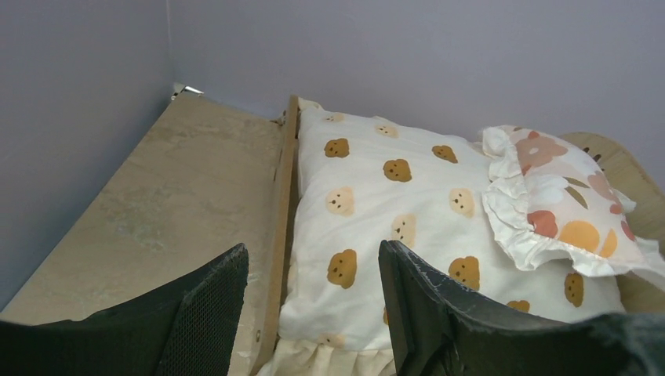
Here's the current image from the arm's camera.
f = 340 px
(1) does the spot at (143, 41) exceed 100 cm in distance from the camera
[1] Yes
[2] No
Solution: 2
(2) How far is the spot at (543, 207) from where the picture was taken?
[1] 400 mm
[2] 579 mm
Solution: 1
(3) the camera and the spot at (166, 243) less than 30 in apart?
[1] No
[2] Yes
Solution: 2
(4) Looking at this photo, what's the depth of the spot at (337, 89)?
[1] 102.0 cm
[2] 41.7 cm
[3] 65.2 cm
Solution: 3
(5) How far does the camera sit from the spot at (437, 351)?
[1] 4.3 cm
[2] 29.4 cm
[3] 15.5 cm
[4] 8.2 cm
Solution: 4
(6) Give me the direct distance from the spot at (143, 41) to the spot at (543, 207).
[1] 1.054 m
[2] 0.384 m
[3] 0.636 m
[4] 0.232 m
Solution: 3
